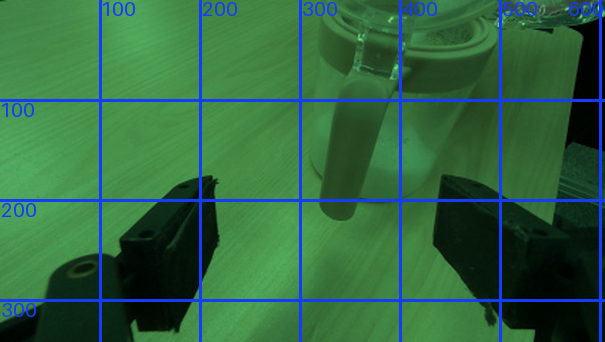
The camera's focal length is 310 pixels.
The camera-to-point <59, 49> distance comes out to 29.2 centimeters.
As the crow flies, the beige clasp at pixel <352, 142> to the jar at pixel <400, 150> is 4.7 centimeters.
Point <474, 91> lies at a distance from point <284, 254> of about 22.5 centimeters.
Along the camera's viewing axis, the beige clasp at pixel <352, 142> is 11.7 centimeters out.
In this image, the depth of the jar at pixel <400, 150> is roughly 15.3 centimeters.
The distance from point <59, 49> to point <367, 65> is 32.3 centimeters.
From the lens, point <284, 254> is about 15.8 centimeters away.
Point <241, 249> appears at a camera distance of 15.9 centimeters.
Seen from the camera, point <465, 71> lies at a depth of 12.4 centimeters.
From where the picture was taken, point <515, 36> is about 35.4 centimeters away.
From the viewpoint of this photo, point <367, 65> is 11.1 centimeters away.
